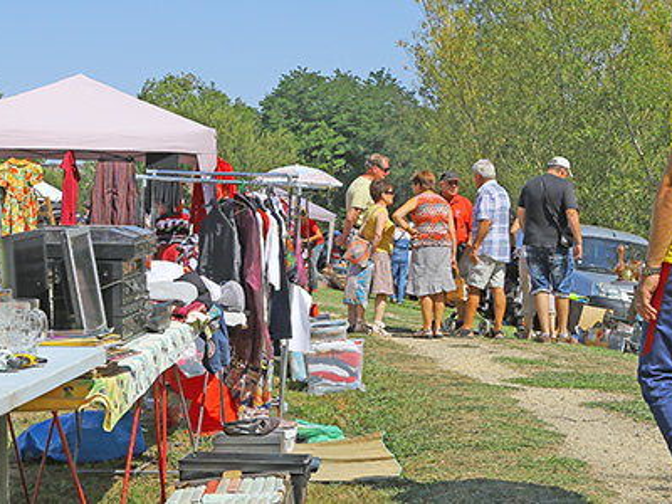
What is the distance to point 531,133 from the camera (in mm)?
28823

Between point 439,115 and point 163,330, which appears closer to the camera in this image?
point 163,330

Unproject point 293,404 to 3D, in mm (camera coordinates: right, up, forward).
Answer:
(-308, -1092, 7948)

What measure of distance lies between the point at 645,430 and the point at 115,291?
385 cm

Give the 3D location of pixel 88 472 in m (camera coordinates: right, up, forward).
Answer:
(-1.33, -1.18, 5.87)

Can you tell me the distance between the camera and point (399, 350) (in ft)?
36.2

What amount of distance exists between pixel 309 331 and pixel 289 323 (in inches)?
29.7

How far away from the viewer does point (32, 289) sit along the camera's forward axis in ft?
13.5

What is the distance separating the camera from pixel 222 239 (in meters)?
6.46

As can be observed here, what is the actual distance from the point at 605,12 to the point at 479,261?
589 inches

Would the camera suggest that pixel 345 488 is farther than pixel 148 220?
No

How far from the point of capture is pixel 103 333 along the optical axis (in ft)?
13.5

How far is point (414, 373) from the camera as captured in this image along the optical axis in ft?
31.0

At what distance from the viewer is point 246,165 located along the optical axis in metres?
53.3

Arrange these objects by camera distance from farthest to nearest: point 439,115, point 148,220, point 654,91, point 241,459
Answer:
point 439,115
point 654,91
point 148,220
point 241,459

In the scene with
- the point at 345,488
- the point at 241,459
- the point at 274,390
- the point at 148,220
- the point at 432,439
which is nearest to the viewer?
the point at 241,459

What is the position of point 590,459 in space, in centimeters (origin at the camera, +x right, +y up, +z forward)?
(138, -113, 609)

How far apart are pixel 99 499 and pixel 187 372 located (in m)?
0.87

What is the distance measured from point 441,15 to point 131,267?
29.6 m

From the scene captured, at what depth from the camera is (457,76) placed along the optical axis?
32.8 m

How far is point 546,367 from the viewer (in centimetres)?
996

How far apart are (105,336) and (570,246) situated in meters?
8.46
